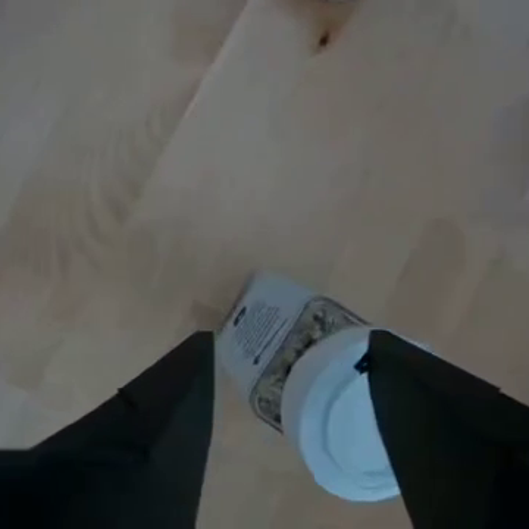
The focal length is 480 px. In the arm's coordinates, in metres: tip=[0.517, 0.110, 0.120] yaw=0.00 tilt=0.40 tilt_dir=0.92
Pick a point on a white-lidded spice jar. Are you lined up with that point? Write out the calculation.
White-lidded spice jar: at (321, 396)
Going straight down, the gripper lands at: (211, 295)
Error right in the picture ≈ 0.007 m
Error up in the picture ≈ -0.013 m
Picture right, in the arm's axes = (cos(yaw), sin(yaw)) = (cos(0.00), sin(0.00)) = (1.000, 0.000)
Picture up, in the arm's axes = (-sin(yaw), cos(yaw)) = (0.000, 1.000)
Move = error right × picture right + error up × picture up = 0.007 × (1.000, 0.000) + (-0.013) × (0.000, 1.000) = (0.007, -0.013) m
New position = tip + move = (0.517, 0.110) + (0.007, -0.013) = (0.524, 0.097) m
Length of the move = √(0.007² + (-0.013)²) = 0.015 m
Lined up (within 0.02 m)? 0.015 < 0.02, so yes
